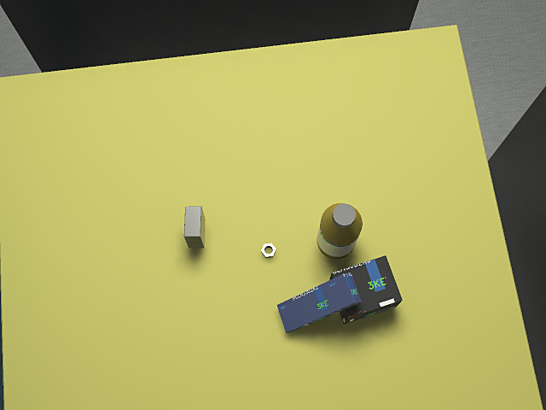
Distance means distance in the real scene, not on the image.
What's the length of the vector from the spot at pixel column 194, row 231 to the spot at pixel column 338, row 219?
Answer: 208 mm.
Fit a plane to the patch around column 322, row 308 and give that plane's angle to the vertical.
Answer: 50 deg.
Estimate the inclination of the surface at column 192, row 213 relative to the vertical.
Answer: 90 deg.
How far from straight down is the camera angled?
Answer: 17 deg.
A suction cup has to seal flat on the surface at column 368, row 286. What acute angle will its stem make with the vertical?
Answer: 0 deg.
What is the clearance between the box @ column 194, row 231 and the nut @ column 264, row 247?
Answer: 84 mm.
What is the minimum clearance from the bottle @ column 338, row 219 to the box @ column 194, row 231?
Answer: 166 mm.
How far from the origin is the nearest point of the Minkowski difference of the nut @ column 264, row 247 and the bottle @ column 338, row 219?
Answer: 62 mm.
